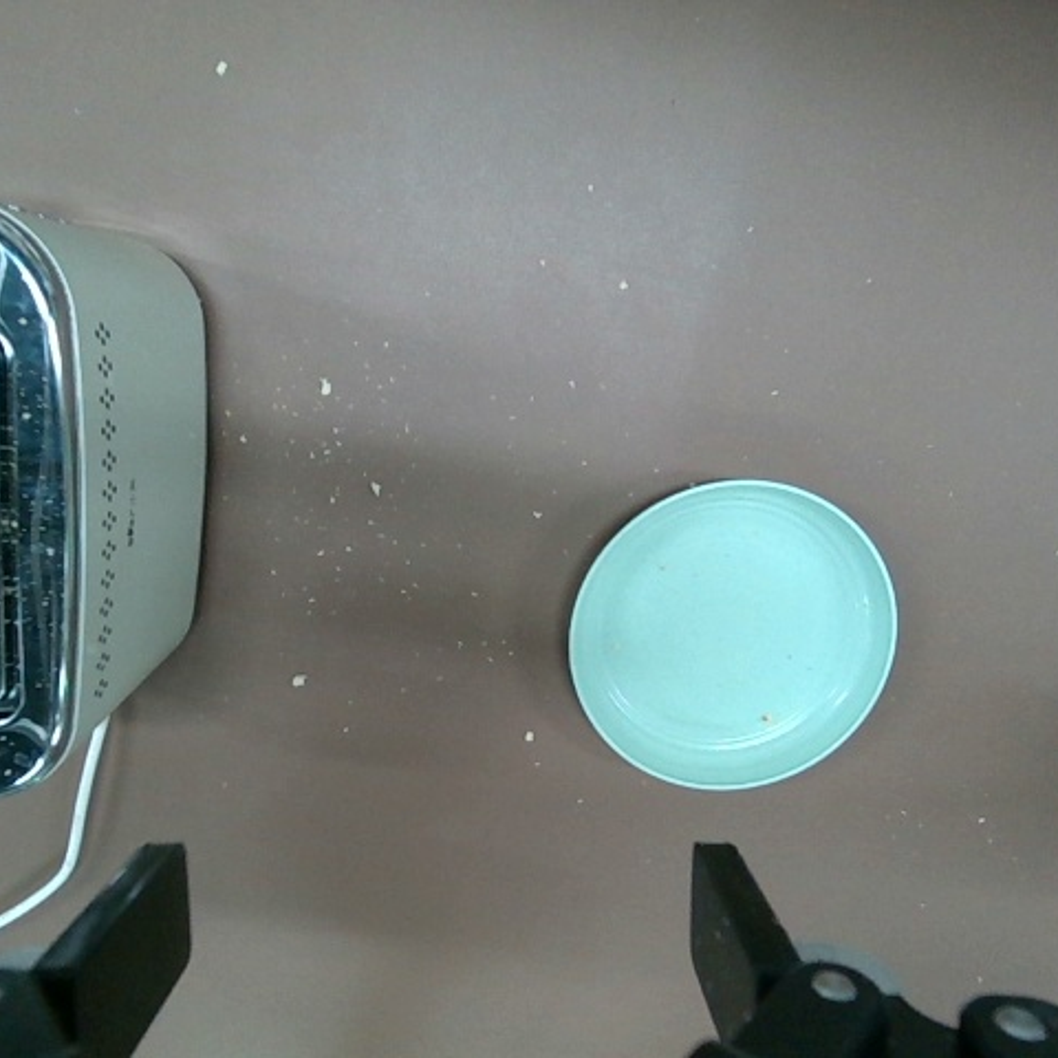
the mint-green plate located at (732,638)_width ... 19.9 cm
